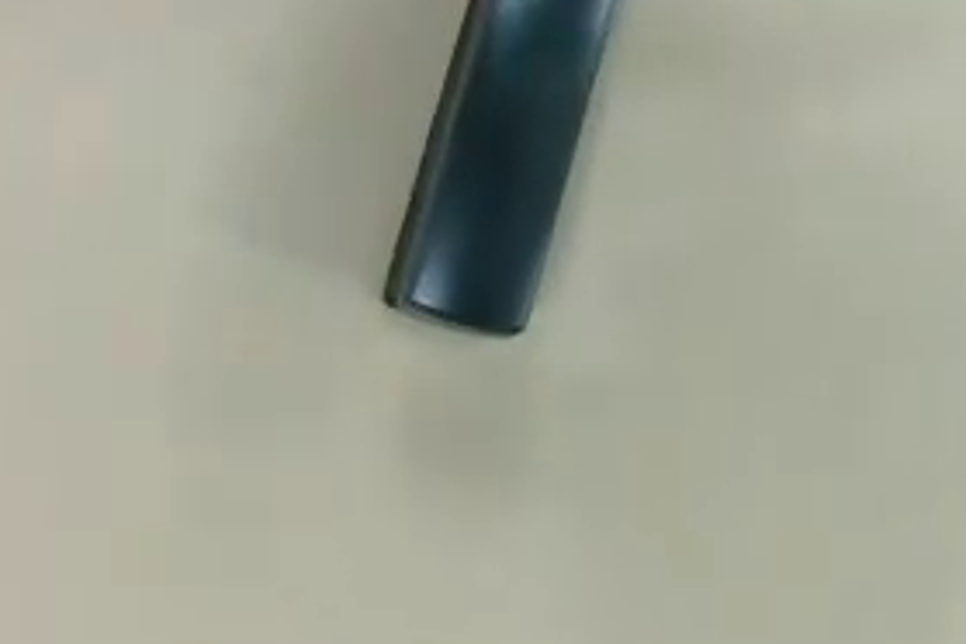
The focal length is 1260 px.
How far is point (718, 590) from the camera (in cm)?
34.9
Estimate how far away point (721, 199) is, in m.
0.329
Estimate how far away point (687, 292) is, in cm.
33.2
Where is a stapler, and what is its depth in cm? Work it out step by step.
Pixel: (514, 91)
Opposite edges: (449, 72), (585, 112)
Apparent span = sqrt((585 - 449)**2 + (112 - 72)**2) = 142 px
Actual span ~ 3.1 cm
Distance from the camera = focal length * actual span / apparent span = 1260 * 3.1 / 142 = 27.5 cm
